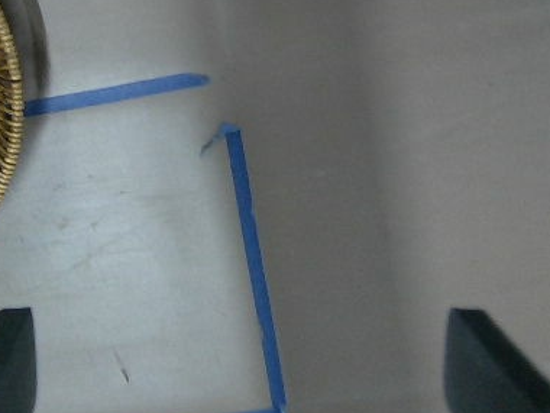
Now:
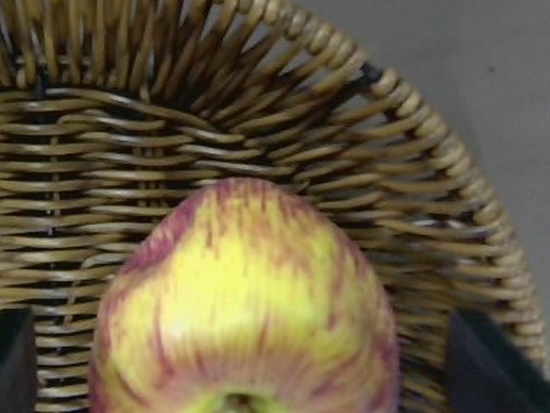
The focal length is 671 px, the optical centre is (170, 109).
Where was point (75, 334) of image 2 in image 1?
out of view
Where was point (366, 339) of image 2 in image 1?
out of view
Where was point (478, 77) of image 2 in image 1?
out of view
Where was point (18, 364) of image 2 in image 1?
on the gripper
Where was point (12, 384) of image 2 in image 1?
on the gripper
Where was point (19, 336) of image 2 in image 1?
on the gripper
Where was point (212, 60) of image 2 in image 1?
out of view
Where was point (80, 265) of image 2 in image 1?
out of view
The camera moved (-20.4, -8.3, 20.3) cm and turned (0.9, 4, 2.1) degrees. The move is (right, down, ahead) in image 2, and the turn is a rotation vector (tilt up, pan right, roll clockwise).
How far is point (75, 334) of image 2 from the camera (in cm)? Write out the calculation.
Match in image 1: out of view, so can't triangulate
Depth ≈ 19.5 cm
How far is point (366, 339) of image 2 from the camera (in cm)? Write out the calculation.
Match in image 1: out of view, so can't triangulate
Depth ≈ 12.9 cm
